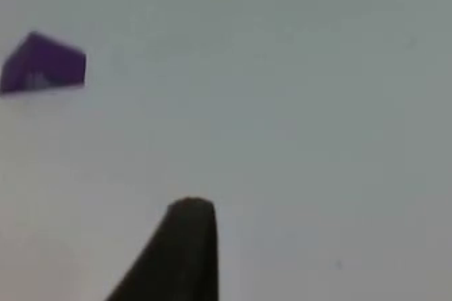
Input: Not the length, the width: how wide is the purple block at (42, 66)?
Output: 4.0 centimeters
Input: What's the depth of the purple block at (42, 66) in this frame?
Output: 55.5 centimeters
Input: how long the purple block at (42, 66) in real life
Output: 5.7 centimeters
